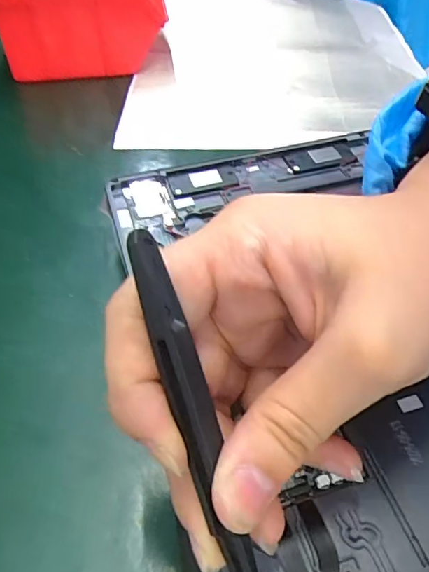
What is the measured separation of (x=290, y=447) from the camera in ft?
0.420

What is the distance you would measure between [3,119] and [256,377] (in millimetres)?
294

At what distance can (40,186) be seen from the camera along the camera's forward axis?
306 mm

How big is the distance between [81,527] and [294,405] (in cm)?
10.2

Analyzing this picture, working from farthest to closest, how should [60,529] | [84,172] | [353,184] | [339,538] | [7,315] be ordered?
[84,172] → [353,184] → [7,315] → [60,529] → [339,538]

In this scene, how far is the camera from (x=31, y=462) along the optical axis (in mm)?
193

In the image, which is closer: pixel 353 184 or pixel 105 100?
pixel 353 184

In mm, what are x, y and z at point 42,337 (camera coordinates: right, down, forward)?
(-80, 24, 232)

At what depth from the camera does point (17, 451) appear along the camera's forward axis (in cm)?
19.5

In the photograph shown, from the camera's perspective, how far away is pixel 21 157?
12.93 inches

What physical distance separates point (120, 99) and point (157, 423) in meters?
0.322

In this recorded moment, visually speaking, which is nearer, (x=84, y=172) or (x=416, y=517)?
(x=416, y=517)

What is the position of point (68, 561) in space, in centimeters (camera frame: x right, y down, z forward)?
(-5.0, 9.5, 17.2)

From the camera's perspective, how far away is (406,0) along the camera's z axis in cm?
94.3

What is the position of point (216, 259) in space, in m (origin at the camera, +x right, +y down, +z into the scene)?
(0.001, -0.007, 0.134)

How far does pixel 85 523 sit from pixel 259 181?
0.188 metres

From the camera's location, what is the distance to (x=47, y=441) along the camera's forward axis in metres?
0.198

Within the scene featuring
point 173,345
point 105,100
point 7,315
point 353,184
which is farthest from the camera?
point 105,100

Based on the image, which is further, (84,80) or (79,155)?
(84,80)

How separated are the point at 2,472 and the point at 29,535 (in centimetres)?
2.7

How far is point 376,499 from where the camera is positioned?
0.160 m

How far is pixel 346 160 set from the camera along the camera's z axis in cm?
28.3

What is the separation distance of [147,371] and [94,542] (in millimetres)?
88
